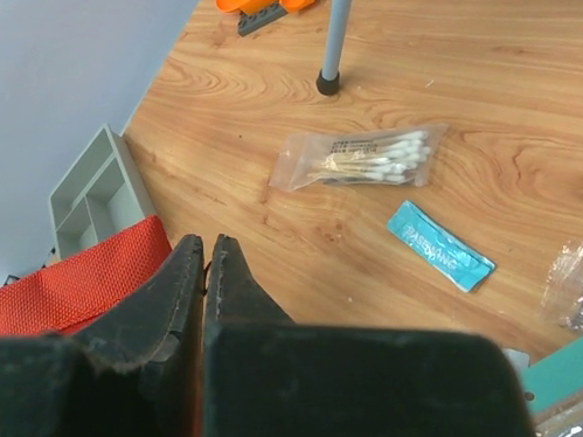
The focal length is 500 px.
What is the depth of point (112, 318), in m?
0.09
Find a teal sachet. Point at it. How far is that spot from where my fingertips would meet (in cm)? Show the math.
Where the fingertips would meet: at (203, 248), depth ≈ 14.9 cm
Teal sachet: at (437, 244), depth ≈ 32.2 cm
Forward = object depth - fingertip depth = 32.2 - 14.9 = 17.3 cm
Right of the fingertips ≈ 14.3 cm
Down from the fingertips ≈ 1.9 cm
Total distance = √(forward² + right² + down²) = √(17.3² + 14.3² + 1.9²) = 22.5 cm
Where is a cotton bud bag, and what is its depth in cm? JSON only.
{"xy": [358, 158], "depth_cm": 37.1}
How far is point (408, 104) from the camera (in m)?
0.39
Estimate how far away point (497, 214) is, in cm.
30.7
